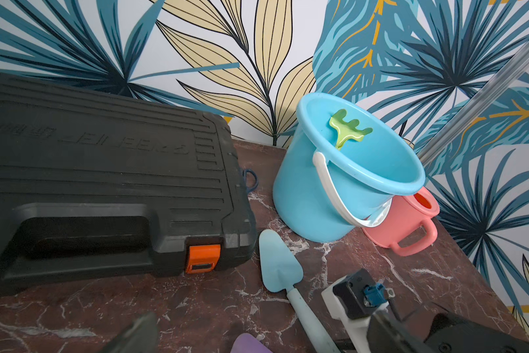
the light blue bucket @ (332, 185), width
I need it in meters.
Roughly 0.182 m

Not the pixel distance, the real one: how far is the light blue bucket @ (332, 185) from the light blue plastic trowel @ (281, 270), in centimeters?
Roughly 15.4 cm

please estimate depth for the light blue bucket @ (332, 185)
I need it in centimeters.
Roughly 27.5 cm

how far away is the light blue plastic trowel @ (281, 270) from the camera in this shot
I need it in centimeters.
Roughly 34.9 cm

